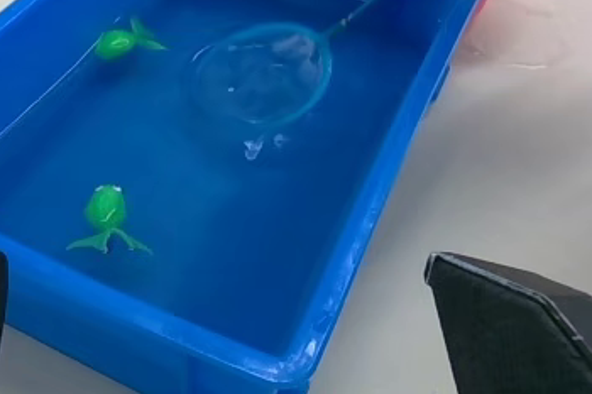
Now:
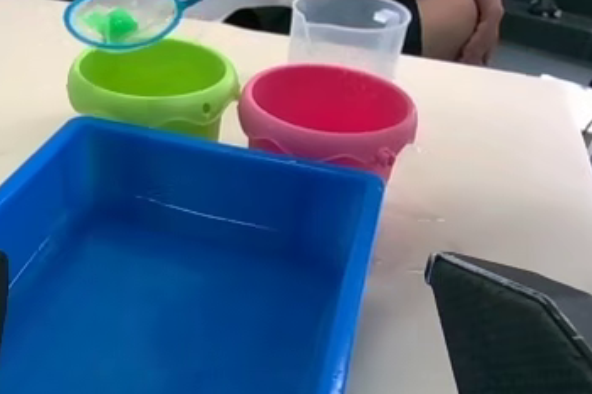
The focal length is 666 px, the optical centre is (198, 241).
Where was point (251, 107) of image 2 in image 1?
out of view
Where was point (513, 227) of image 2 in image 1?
out of view
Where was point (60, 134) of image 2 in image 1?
out of view
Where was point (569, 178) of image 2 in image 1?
out of view
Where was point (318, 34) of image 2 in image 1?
out of view
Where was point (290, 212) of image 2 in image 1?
out of view
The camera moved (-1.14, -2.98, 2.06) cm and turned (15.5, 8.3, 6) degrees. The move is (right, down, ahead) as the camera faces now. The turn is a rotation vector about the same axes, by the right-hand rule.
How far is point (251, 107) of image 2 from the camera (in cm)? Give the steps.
Same point in image 1: out of view, so can't triangulate
Depth ≈ 41.0 cm
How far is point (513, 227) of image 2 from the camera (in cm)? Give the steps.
Same point in image 1: out of view, so can't triangulate
Depth ≈ 46.9 cm
